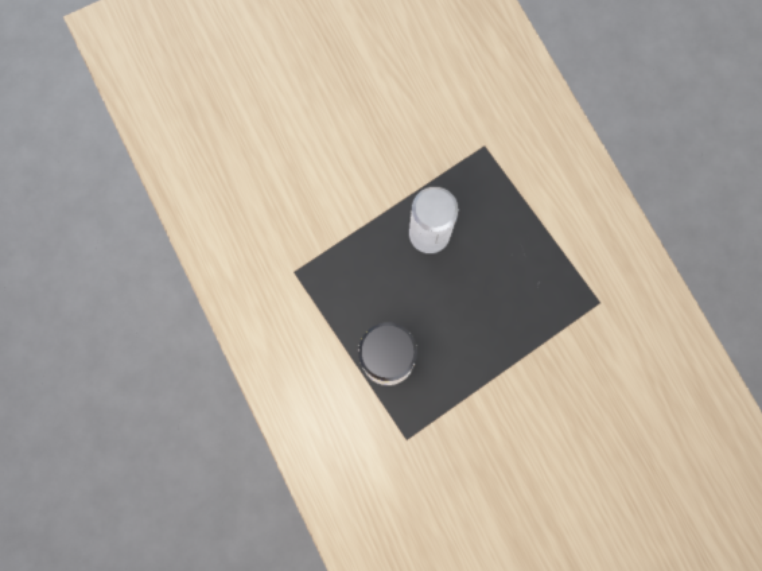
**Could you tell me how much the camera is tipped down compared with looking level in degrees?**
~81°

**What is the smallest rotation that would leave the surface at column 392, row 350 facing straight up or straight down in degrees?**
~0°

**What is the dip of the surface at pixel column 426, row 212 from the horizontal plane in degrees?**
~0°

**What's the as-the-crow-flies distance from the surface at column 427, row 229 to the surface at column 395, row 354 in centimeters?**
~14.7 centimeters

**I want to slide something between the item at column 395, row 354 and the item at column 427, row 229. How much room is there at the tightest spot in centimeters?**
~11.1 centimeters

